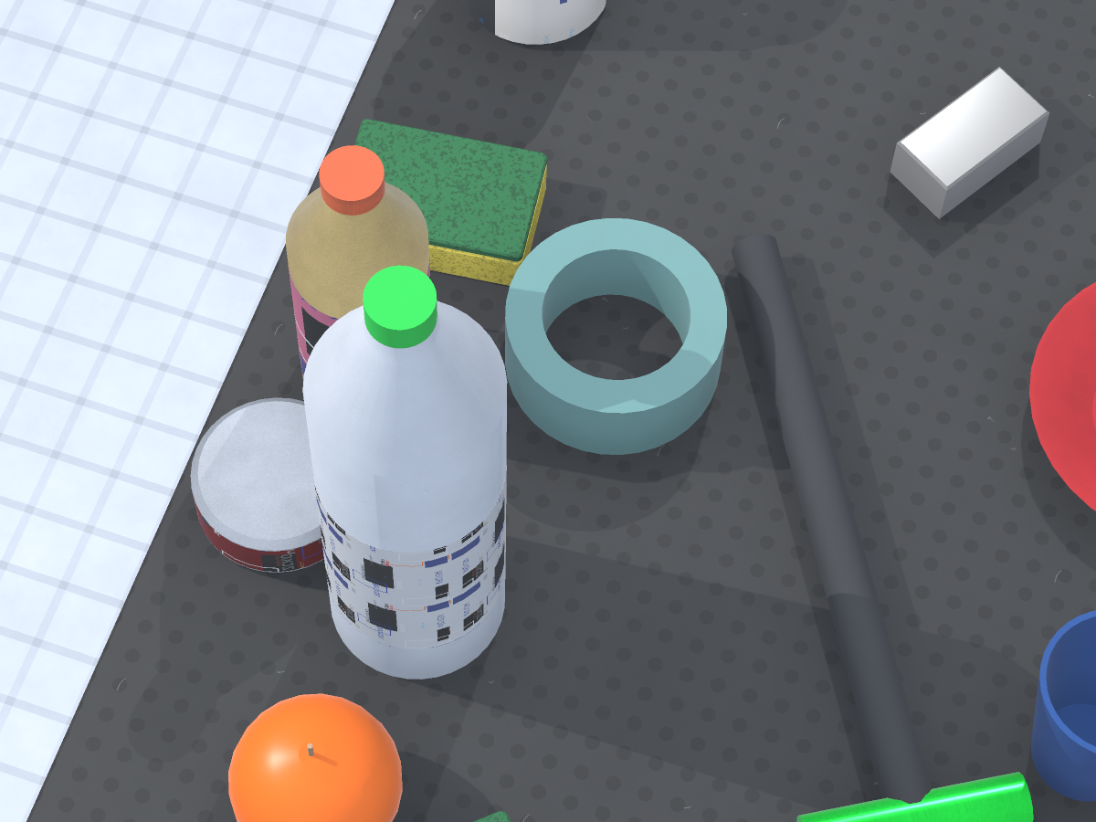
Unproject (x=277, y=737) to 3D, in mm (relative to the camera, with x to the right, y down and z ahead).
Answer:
(-126, 152, 1332)

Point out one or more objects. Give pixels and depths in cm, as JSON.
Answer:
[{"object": "sponge", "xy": [465, 195], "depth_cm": 151.0}, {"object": "can", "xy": [259, 487], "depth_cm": 143.1}]

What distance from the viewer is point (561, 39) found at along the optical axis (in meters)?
1.588

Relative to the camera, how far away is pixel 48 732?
217.6 centimetres

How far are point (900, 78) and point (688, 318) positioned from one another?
214 millimetres

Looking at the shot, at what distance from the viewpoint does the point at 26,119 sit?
7.946ft

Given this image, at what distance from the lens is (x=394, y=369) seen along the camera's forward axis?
3.885 feet

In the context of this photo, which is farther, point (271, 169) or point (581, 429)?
point (271, 169)

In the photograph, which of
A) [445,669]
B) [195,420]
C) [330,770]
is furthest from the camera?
[195,420]

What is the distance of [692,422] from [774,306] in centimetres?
7.4

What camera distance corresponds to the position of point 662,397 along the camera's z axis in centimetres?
144.3

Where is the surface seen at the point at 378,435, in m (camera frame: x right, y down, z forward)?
(-0.071, 0.010, 1.205)

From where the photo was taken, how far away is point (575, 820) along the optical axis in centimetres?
139.2

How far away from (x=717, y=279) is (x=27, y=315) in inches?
39.49

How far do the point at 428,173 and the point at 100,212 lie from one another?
0.920 metres

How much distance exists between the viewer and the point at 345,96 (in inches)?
95.97

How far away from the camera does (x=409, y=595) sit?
132.9 cm

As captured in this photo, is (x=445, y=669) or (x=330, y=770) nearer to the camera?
(x=330, y=770)
